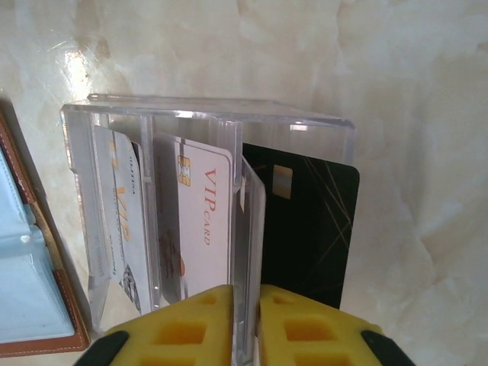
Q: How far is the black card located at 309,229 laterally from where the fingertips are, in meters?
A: right 0.020 meters
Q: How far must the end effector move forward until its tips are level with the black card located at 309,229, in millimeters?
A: 12 millimeters
